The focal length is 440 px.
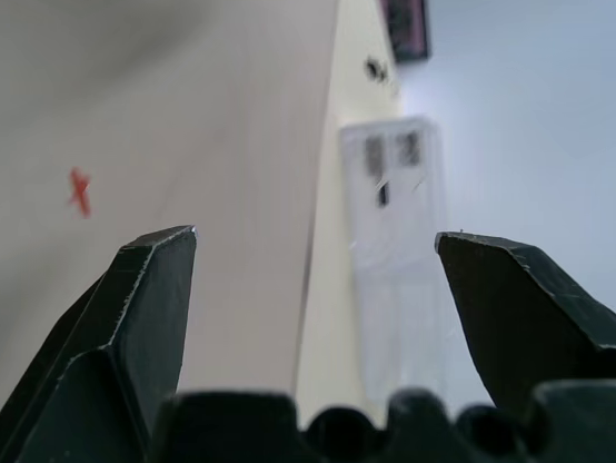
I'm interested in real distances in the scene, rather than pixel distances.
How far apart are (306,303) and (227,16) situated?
20.7cm

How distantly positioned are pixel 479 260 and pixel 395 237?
36.9 centimetres

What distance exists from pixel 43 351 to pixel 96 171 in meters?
0.107

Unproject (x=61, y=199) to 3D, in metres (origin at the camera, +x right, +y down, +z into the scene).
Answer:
(-0.079, -0.010, 0.136)

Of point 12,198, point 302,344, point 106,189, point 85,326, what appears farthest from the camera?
point 302,344

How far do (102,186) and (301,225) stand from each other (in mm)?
203

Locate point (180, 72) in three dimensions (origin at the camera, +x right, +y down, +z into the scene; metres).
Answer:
(-0.060, -0.075, 0.203)

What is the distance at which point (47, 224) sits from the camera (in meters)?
0.131

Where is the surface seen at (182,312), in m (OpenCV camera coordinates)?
(-0.026, 0.017, 0.092)

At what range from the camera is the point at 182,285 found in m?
0.093

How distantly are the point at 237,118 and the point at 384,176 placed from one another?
227 mm

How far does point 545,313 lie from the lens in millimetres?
68

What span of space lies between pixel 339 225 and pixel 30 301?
1.127ft

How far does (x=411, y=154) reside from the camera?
1.429ft

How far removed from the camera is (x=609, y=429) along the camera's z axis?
49 millimetres

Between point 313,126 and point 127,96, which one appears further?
point 313,126

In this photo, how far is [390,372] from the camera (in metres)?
0.473

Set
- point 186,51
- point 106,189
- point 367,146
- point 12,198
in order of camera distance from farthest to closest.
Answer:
point 367,146 > point 186,51 > point 106,189 > point 12,198

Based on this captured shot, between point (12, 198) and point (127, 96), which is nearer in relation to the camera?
point (12, 198)

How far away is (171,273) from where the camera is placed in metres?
0.083

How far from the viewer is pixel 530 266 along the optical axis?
73mm

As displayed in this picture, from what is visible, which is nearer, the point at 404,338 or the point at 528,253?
the point at 528,253

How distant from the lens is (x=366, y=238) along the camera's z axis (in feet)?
1.504
